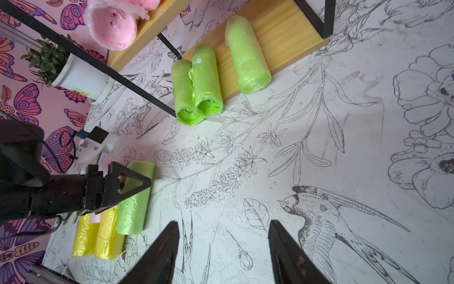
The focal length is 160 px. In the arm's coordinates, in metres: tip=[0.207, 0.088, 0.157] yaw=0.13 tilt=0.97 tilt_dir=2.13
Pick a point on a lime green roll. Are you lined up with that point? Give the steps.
Lime green roll: at (248, 59)
Going straight down, the gripper lands at: (282, 219)
Gap right in the image: about -0.011 m
Gap up in the image: about 0.217 m
Image right, in the arm's axes = (cos(yaw), sin(yaw)) = (cos(0.13), sin(0.13)) = (0.992, 0.130)
Image up, in the arm's axes = (-sin(yaw), cos(yaw)) = (-0.130, 0.992)
Move = gap right * image right + gap up * image up = -0.011 * (0.992, 0.130) + 0.217 * (-0.130, 0.992) = (-0.039, 0.214) m
New position = tip + move = (0.207, 0.088) + (-0.039, 0.214) = (0.168, 0.302) m
Length of the move = sqrt((-0.039)^2 + 0.214^2) = 0.218 m
Lined up (within 0.02 m)? 0.218 >= 0.02, so no
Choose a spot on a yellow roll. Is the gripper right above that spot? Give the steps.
Yellow roll: at (109, 241)
Going straight down, the gripper lands at: (282, 219)
Gap right in the image: about -0.332 m
Gap up in the image: about -0.047 m
Image right, in the arm's axes = (cos(yaw), sin(yaw)) = (cos(0.13), sin(0.13)) = (0.992, 0.130)
Image up, in the arm's axes = (-sin(yaw), cos(yaw)) = (-0.130, 0.992)
Move = gap right * image right + gap up * image up = -0.332 * (0.992, 0.130) + (-0.047) * (-0.130, 0.992) = (-0.323, -0.090) m
New position = tip + move = (0.207, 0.088) + (-0.323, -0.090) = (-0.116, -0.002) m
Length of the move = sqrt((-0.323)^2 + (-0.090)^2) = 0.335 m
Lined up (within 0.02 m)? 0.335 >= 0.02, so no
